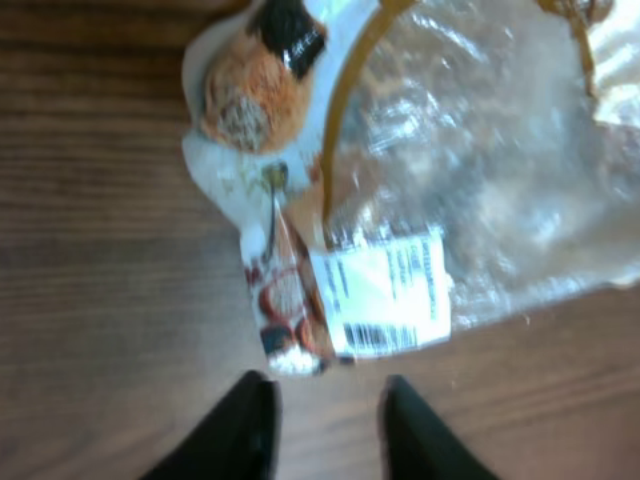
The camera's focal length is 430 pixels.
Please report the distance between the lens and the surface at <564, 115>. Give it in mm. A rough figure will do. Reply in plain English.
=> 123 millimetres, roughly.
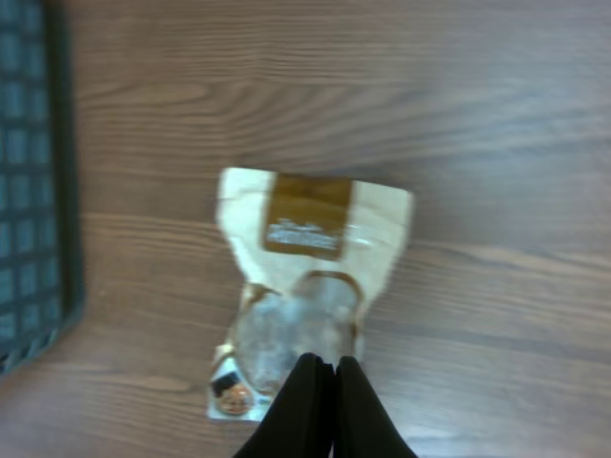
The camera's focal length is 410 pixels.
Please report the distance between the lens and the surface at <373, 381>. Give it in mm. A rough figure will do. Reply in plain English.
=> 359 millimetres, roughly.
